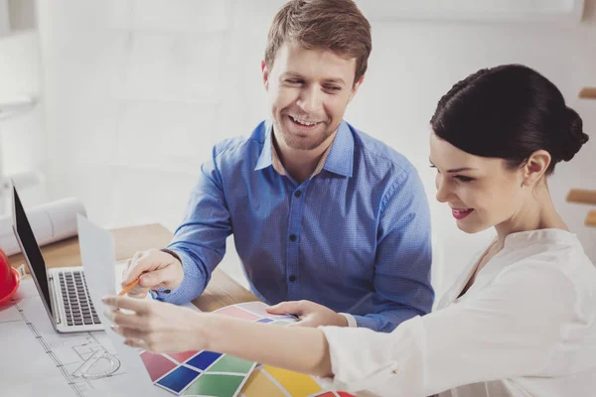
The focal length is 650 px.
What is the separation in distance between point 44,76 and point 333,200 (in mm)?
1777

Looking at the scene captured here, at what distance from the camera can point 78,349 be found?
1.26 m

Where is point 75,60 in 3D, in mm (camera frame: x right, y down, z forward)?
(-935, -583, 2742)

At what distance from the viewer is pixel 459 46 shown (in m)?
1.81

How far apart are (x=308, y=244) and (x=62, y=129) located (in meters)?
1.68

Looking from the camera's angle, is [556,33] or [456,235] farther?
[456,235]

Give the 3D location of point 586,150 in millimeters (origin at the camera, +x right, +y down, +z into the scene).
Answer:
(703, -117, 1588)

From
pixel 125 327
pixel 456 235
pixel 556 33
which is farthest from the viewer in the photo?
pixel 456 235

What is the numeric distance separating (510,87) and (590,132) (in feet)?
2.10

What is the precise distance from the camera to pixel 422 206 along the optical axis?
159cm

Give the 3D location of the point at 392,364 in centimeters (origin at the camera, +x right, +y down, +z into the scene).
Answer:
(14, 24, 93)

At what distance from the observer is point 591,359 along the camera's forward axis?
1071mm

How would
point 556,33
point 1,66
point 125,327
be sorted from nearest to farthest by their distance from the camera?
point 125,327 → point 556,33 → point 1,66

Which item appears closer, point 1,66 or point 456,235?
point 456,235

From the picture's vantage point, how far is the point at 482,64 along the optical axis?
5.83ft

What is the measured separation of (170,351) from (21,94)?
217cm

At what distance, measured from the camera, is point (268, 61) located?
1623 millimetres

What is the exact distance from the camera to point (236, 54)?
2.46 m

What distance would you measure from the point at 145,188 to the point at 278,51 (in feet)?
4.60

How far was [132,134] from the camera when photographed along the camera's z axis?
2.71m

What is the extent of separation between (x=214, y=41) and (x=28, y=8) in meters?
0.78

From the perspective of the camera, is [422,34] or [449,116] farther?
[422,34]

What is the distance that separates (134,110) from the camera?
2.69 meters
